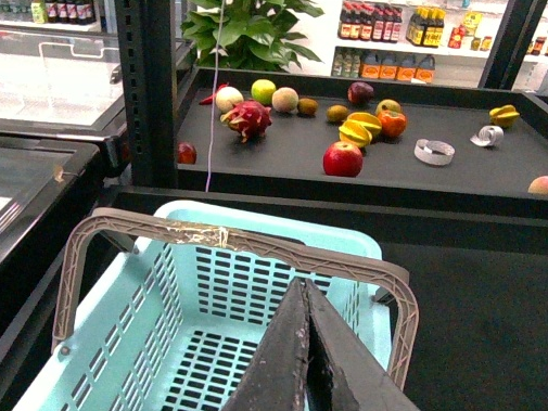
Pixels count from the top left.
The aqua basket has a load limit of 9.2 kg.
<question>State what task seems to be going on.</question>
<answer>Possibly handling a shopping basket or picking produce</answer>
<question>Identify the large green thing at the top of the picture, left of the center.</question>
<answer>It is a leafy green plant.</answer>
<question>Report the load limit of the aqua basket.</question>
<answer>9.2 kg</answer>
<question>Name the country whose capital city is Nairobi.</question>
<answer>Nairobi is the capital of Kenya.</answer>
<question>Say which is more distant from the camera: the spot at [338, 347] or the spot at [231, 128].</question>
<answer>The spot at [231, 128]</answer>
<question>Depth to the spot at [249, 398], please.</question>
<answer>Approximately 64 millimetres</answer>
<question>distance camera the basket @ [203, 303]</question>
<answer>Approximately 645 millimetres</answer>
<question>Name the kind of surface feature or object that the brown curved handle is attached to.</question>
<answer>The slotted plastic basket</answer>
